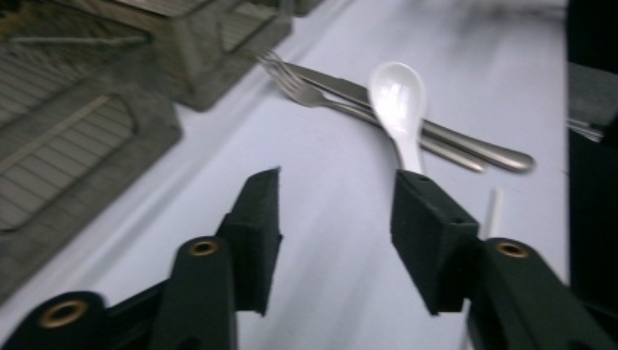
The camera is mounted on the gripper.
The white spoon is roughly 0.03 m across.
